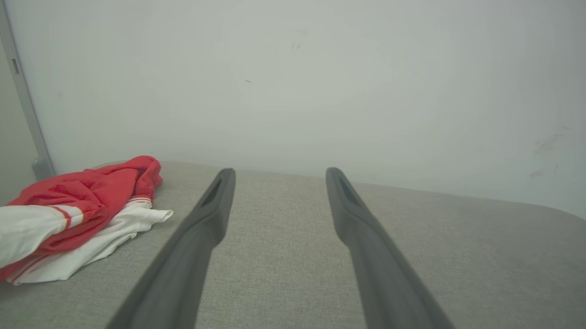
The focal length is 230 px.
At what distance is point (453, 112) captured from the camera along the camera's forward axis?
1.935 feet

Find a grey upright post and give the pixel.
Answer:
(24, 100)

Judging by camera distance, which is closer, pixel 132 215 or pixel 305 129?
pixel 132 215

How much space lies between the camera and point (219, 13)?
0.500 m

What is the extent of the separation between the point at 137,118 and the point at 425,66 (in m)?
0.747

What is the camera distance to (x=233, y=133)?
2.035 ft

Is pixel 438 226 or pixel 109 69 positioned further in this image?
pixel 109 69

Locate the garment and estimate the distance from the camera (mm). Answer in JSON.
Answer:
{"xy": [78, 218], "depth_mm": 230}

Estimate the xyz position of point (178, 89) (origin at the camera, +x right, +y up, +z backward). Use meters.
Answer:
(-0.290, 0.191, -0.571)

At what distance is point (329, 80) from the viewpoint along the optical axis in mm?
560

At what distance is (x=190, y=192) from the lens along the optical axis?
38.3 cm

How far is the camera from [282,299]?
0.776ft

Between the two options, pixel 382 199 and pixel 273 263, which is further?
pixel 382 199

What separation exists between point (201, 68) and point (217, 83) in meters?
0.051

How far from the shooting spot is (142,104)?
58.9 cm

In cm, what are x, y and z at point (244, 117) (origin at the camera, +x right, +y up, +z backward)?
(-12.7, 12.3, -60.1)

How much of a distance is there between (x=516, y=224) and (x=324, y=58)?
51.3 cm

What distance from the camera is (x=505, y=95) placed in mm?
570

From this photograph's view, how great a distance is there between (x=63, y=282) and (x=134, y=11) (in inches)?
22.17
